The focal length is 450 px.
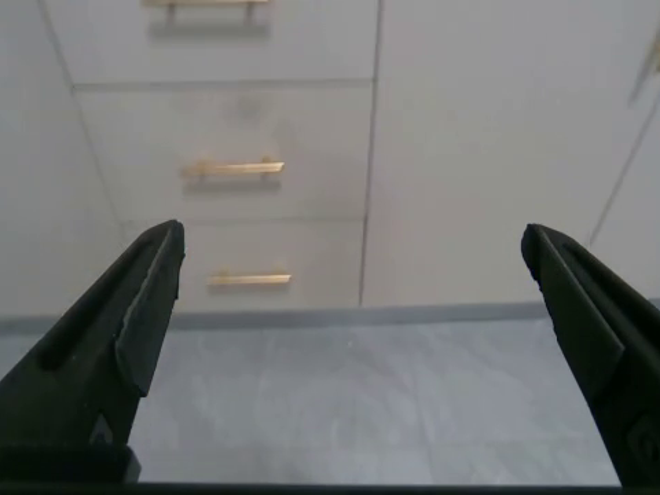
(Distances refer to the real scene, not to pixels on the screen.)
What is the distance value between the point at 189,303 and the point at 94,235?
8.83 inches

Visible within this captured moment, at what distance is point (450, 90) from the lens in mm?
642

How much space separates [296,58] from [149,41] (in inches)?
7.51

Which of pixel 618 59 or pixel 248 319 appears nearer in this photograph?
pixel 618 59

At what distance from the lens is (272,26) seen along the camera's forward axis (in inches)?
22.49

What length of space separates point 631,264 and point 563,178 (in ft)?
1.062

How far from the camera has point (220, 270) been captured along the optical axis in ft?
2.795

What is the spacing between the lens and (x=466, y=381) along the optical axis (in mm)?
894

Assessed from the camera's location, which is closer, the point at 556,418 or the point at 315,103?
the point at 315,103

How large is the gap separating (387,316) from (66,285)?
25.89 inches

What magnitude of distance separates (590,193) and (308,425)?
65.6 centimetres

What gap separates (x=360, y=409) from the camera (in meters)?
0.852

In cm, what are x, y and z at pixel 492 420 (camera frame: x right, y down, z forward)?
(30.3, 32.2, 83.6)

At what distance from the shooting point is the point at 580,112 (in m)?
0.681

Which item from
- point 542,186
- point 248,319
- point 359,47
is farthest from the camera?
point 248,319

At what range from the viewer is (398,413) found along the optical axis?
84.7 centimetres

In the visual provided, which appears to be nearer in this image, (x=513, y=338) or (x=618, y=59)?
(x=618, y=59)

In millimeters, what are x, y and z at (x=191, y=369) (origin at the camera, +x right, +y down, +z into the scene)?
(-288, 254, 928)

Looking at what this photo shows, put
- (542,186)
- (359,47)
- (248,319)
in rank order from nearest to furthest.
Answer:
(359,47) < (542,186) < (248,319)

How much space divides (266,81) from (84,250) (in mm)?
470

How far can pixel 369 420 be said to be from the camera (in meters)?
0.836

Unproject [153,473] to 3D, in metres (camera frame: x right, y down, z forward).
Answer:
(-0.307, 0.394, 0.771)

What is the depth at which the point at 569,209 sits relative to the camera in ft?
2.645
